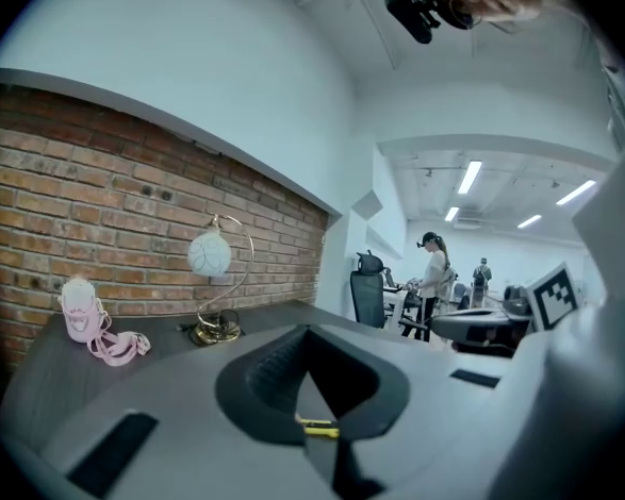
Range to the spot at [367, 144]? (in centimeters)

The spot at [367, 144] is at a depth of 112.6 cm.

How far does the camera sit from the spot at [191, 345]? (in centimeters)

In this image, the depth of the spot at [191, 345] is roughly 35.9 cm.

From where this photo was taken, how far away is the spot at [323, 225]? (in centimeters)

In this image, the depth of the spot at [323, 225] is roughly 123.2 cm.

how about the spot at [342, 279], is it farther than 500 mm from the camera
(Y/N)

Y

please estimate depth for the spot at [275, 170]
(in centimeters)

Seen from the camera, the spot at [275, 170] lies at a depth of 64.7 cm.

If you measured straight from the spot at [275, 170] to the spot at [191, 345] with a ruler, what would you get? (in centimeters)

Taking depth into account, the spot at [275, 170] and the spot at [191, 345] are 71.6 cm apart.

